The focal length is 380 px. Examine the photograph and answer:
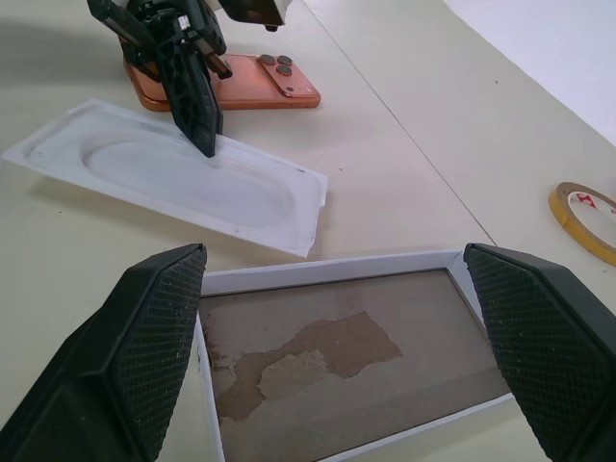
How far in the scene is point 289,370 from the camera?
0.186m

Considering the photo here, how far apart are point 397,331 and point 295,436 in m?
0.084

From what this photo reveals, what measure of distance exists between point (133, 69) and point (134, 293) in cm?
28.2

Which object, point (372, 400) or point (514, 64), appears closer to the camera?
point (372, 400)

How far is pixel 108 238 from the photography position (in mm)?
200

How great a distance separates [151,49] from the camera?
0.262 m

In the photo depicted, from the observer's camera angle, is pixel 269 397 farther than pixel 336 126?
No

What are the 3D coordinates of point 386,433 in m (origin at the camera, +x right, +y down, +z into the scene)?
(0.039, 0.095, 0.177)

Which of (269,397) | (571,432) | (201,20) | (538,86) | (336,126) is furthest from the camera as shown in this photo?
(538,86)

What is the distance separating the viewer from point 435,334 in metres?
0.224

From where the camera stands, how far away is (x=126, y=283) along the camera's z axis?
0.231ft

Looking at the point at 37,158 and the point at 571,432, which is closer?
the point at 571,432

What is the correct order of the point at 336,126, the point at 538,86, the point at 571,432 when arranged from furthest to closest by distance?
the point at 538,86, the point at 336,126, the point at 571,432

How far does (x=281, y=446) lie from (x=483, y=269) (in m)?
0.121

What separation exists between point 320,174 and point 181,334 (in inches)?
8.77

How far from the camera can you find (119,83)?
0.293 metres

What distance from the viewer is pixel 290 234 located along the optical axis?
0.789 feet

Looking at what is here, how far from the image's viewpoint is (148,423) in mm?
66

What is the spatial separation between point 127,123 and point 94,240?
104mm

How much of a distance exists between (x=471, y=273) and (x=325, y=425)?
0.112 meters

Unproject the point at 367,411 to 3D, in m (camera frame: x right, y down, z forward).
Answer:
(0.031, 0.087, 0.182)

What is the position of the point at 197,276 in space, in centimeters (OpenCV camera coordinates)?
(-2.6, 1.1, 9.4)

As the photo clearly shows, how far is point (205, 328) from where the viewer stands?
186 mm
